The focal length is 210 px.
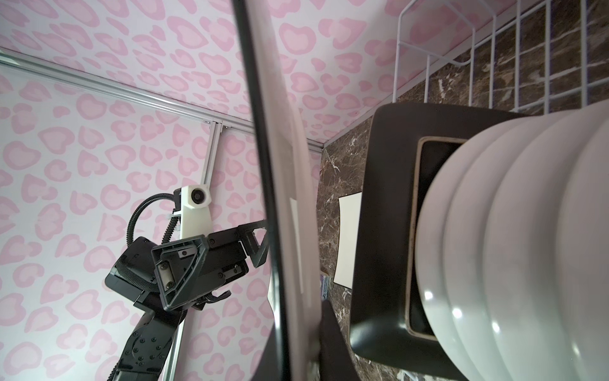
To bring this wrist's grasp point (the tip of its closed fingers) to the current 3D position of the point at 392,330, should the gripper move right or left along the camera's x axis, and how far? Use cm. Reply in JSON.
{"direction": "right", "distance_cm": 6.7}

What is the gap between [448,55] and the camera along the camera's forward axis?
37.2 cm

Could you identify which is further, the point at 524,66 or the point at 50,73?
the point at 50,73

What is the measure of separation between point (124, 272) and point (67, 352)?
1.835 feet

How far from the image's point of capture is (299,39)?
0.418 m

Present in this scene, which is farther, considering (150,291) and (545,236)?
(150,291)

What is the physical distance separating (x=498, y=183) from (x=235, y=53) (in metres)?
0.526

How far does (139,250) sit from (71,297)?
52.3cm

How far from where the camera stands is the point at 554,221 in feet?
0.327

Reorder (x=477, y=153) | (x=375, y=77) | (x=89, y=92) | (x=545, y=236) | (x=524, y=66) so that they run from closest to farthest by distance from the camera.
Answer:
(x=545, y=236), (x=477, y=153), (x=524, y=66), (x=375, y=77), (x=89, y=92)

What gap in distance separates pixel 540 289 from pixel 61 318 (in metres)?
0.930

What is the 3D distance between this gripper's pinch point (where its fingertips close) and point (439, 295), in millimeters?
103

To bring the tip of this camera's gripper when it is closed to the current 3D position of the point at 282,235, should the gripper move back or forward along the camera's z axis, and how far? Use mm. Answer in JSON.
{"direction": "back", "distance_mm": 40}

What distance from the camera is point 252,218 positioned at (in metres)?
0.767

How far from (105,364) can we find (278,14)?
922 mm

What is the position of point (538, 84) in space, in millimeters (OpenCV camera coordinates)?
(279, -119, 252)

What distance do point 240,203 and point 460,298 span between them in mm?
706

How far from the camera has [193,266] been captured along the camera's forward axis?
0.219 m

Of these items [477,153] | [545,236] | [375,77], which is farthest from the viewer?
[375,77]

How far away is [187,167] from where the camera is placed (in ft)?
2.325

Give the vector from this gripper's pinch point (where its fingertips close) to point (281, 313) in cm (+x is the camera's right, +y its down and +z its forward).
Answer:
(-0.4, -2.1, -3.9)

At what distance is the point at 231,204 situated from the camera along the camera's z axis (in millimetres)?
747

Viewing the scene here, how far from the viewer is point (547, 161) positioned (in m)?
0.111

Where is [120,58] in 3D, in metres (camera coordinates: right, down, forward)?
(-0.468, -0.318, 0.543)

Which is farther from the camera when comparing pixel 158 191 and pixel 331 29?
pixel 158 191

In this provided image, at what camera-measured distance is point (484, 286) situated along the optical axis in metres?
0.116

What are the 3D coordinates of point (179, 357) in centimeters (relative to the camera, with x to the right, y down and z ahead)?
(-37.2, 47.1, 64.0)
